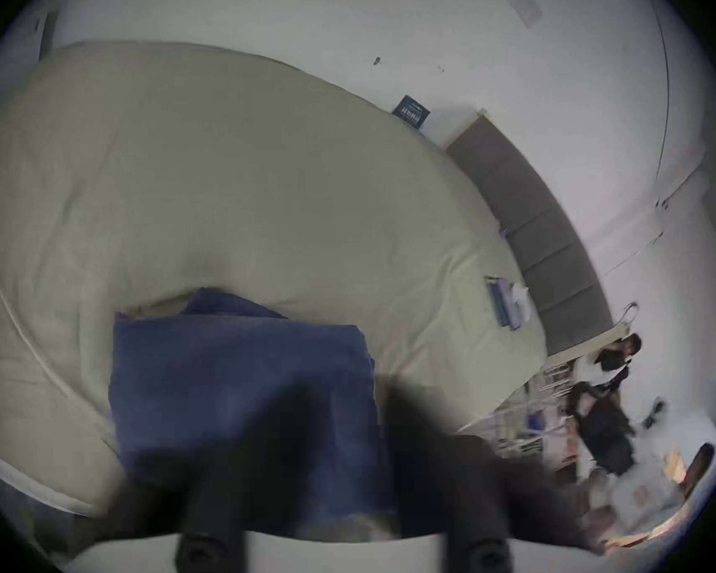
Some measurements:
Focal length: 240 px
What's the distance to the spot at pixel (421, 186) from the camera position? 579 millimeters
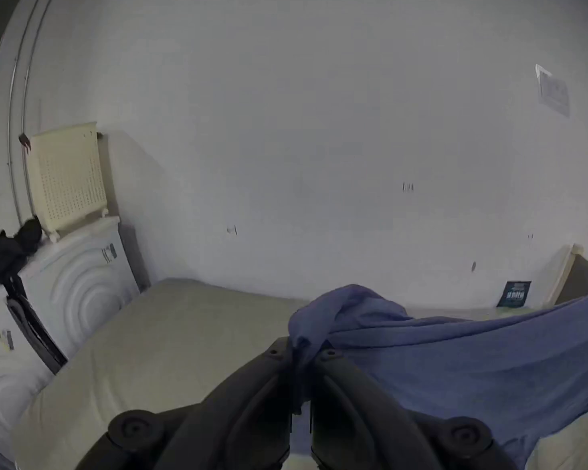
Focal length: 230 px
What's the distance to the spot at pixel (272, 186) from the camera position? 774 millimeters
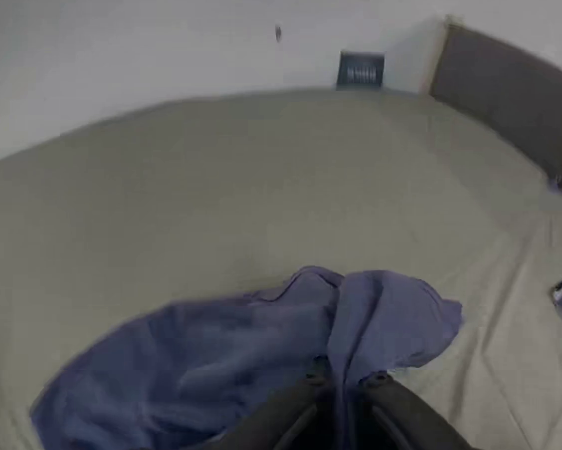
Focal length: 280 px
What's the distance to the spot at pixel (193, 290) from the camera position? 311 millimeters
